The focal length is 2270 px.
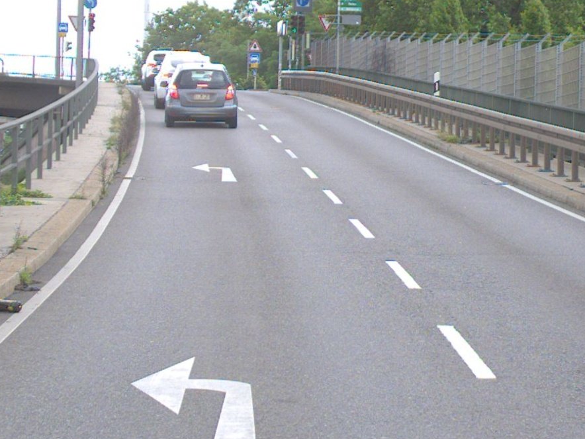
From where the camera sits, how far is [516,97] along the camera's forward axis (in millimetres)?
48313

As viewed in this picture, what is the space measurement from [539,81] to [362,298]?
96.3 ft

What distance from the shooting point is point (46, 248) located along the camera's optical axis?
21.4 meters

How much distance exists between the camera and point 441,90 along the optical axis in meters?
61.8

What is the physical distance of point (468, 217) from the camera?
28664mm

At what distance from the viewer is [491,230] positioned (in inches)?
1049

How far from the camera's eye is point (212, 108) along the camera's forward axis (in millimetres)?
55413

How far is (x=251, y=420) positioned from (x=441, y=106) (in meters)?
46.5

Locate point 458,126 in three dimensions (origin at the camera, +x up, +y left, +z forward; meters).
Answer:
(2.00, -3.60, 48.84)

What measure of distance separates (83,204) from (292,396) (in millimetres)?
15914

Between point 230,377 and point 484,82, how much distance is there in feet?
141

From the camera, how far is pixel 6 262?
1961cm

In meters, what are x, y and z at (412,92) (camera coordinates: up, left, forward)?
(3.48, -3.30, 62.25)

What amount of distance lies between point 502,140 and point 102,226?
2071 centimetres

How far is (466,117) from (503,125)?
6778 mm

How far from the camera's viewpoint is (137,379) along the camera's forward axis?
13101 mm

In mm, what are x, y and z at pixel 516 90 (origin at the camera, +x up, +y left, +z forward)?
(2832, -4947, 49976)

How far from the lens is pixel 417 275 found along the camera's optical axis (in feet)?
67.5
